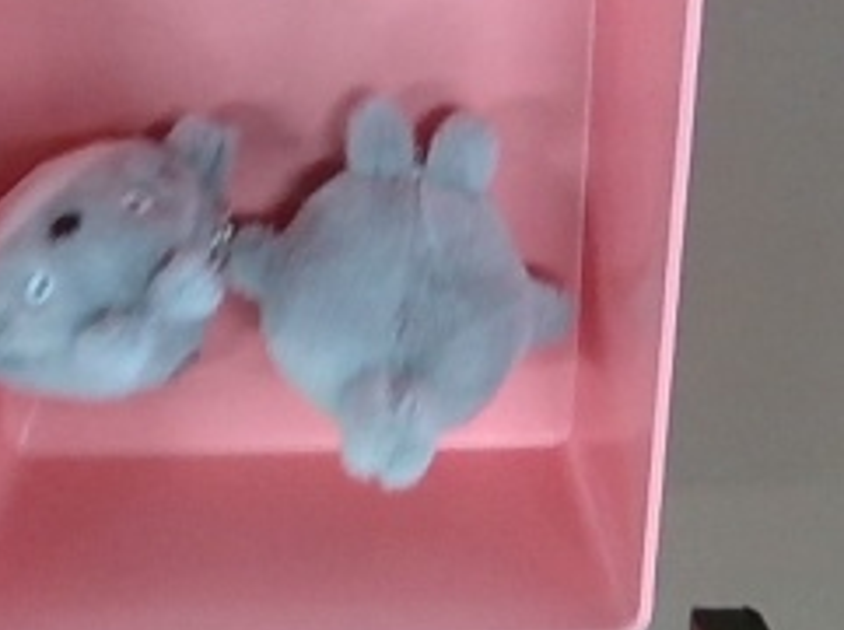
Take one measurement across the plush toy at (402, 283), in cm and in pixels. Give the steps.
Real size: about 8.7 cm
Opposite edges: (316, 197), (499, 380)
Size in pixels = sqrt((499 - 316)^2 + (380 - 197)^2) = 259 px
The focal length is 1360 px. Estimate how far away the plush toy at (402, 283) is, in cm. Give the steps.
Distance = focal length * real size / size in pixels = 1360 * 8.7 / 259 = 45.7 cm
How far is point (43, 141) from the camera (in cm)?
48.1
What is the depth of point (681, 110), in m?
0.372
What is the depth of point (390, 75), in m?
0.472
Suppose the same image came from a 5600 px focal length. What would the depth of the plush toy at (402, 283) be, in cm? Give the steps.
Distance = focal length * real size / size in pixels = 5600 * 8.7 / 259 = 188.1 cm
